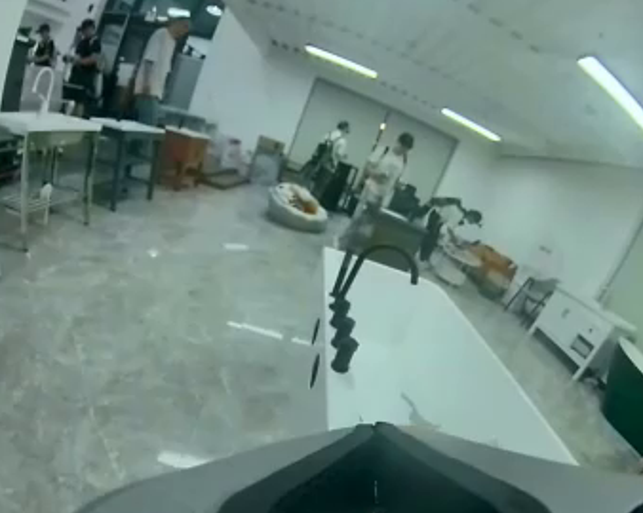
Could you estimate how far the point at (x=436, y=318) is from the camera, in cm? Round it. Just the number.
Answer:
142
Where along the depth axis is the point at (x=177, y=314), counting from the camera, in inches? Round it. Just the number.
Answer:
60
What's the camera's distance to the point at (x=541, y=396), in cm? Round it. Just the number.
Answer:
181
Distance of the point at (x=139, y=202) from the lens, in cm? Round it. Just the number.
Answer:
290
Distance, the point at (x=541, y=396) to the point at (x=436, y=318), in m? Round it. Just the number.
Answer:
1.52
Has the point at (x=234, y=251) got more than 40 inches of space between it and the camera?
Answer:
Yes.
